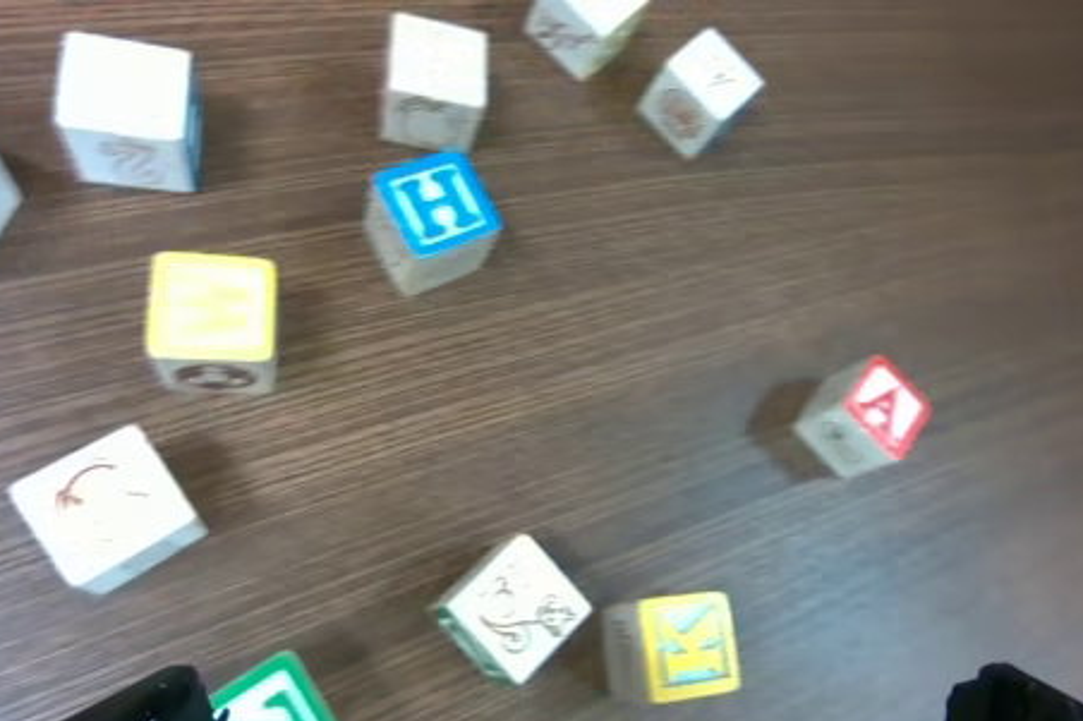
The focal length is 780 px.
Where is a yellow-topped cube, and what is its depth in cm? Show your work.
Position in the image: (212, 324)
Endpoints: (209, 389), (217, 255)
Apparent size = √((217 - 209)² + (389 - 255)²) = 134 px
Physical size ≈ 3.8 cm
Depth = focal length × physical size / apparent size = 780 × 3.8 / 134 = 22.1 cm
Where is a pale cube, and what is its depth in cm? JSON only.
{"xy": [104, 506], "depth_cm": 18.9}
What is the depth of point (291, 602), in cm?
22.6
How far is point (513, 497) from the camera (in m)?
0.257
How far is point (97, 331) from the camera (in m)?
0.226
